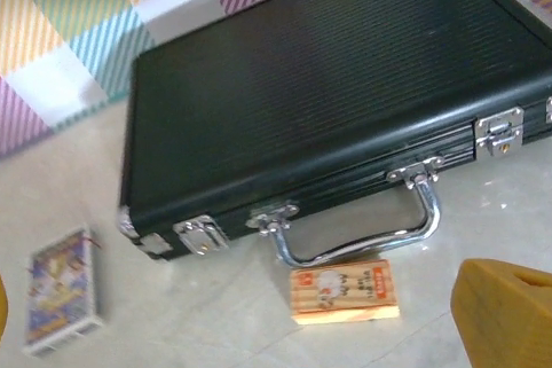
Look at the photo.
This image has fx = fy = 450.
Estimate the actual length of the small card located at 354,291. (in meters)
Approximately 0.058m
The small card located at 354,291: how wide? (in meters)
Approximately 0.031m
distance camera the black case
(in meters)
Approximately 0.300m
